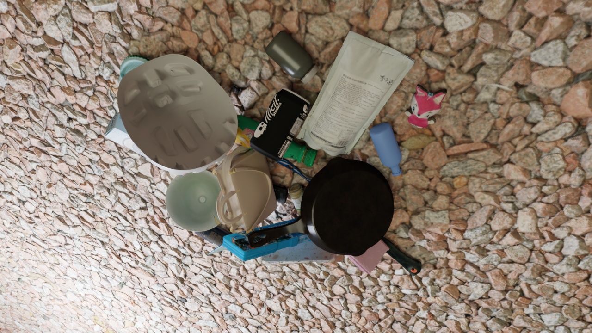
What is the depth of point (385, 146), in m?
0.91
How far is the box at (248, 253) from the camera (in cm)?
108.6
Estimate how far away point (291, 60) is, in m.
0.84
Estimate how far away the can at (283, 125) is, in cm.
92.0
